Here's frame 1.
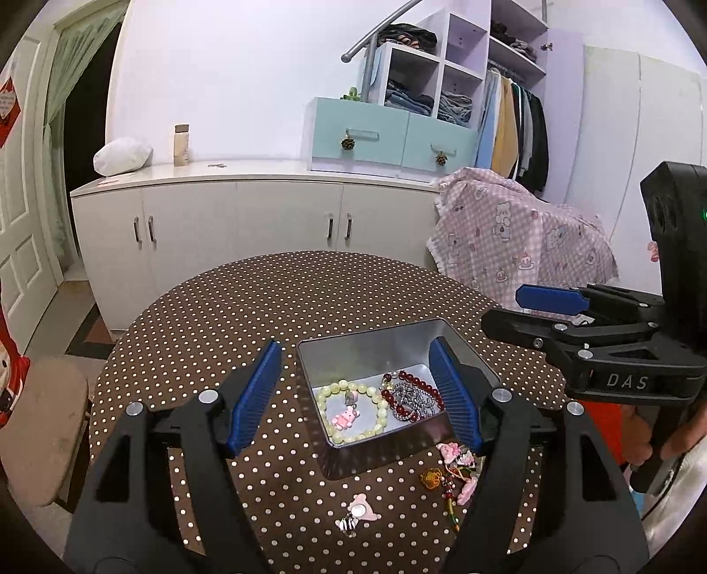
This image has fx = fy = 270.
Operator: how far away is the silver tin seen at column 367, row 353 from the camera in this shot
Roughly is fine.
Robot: 23 cm
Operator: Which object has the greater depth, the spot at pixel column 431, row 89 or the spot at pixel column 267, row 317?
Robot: the spot at pixel column 431, row 89
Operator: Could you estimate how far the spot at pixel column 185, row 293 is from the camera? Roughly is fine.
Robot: 33 cm
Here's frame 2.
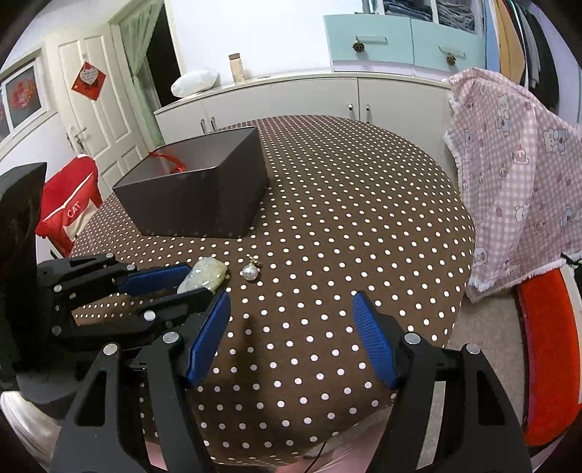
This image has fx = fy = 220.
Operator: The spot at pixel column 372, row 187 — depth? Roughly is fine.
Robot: 21 cm
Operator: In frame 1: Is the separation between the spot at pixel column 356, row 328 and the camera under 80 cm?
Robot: yes
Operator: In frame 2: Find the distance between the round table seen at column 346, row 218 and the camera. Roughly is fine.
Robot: 18 cm
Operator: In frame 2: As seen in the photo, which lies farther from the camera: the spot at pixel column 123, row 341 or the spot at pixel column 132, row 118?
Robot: the spot at pixel column 132, row 118
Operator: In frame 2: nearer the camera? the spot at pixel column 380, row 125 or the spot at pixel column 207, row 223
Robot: the spot at pixel column 207, row 223
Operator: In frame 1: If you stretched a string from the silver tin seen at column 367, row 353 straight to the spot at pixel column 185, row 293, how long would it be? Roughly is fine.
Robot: 27 cm
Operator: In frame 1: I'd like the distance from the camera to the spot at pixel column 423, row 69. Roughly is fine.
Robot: 97 cm
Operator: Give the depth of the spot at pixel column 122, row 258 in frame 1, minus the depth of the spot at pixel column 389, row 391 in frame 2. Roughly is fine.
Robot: 70 cm
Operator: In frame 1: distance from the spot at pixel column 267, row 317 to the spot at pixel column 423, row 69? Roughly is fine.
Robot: 125 cm
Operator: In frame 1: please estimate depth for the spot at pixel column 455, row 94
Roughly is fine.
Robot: 101 cm
